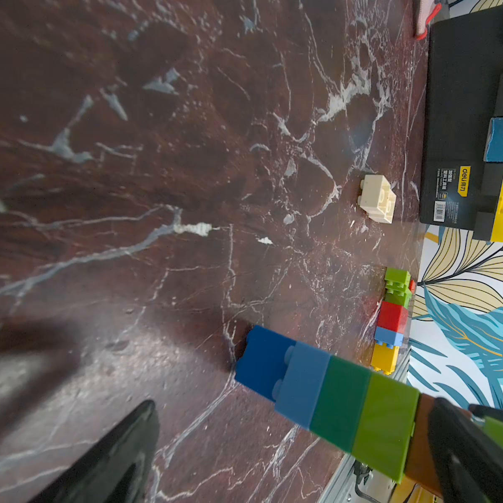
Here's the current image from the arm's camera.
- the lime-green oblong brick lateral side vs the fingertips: right
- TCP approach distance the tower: 2.1 cm
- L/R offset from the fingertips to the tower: 1.4 cm to the right
